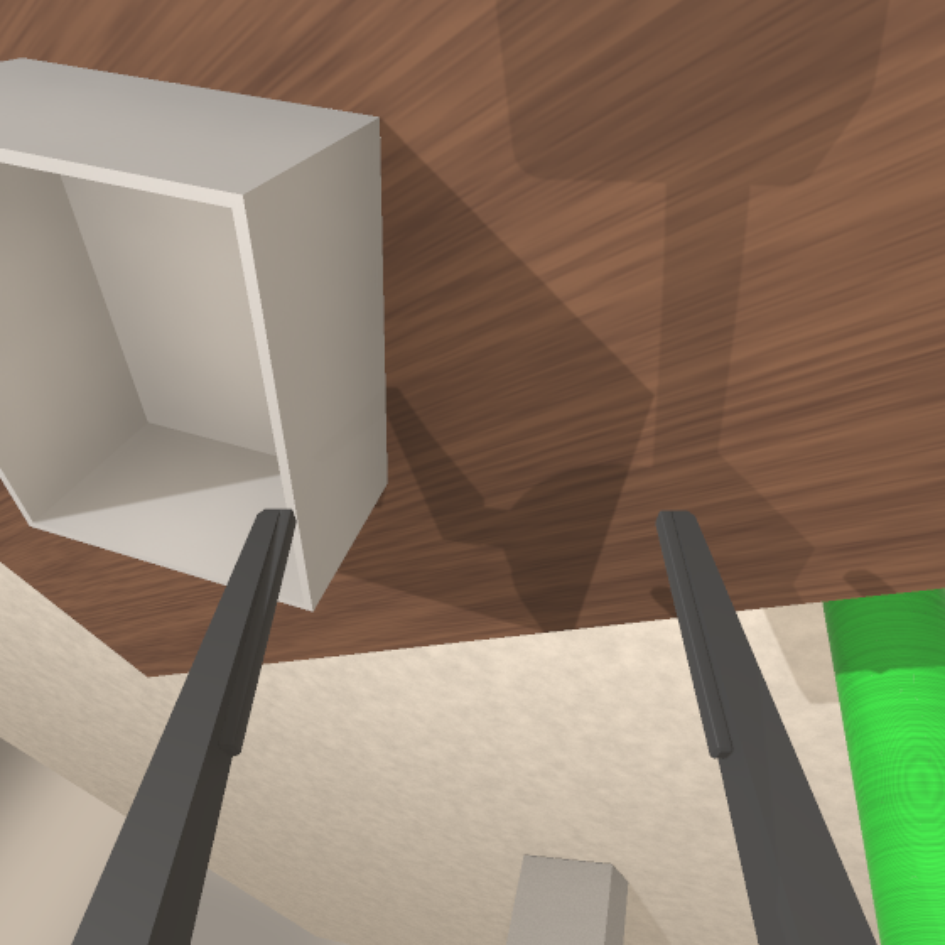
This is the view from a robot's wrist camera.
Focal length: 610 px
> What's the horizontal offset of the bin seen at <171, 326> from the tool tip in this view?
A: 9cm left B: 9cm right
A
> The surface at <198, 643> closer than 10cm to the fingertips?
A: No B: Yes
A
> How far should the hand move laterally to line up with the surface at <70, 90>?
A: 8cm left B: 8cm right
A
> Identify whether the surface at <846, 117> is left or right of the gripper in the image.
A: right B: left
A
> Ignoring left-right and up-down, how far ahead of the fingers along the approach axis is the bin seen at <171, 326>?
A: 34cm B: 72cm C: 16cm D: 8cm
D
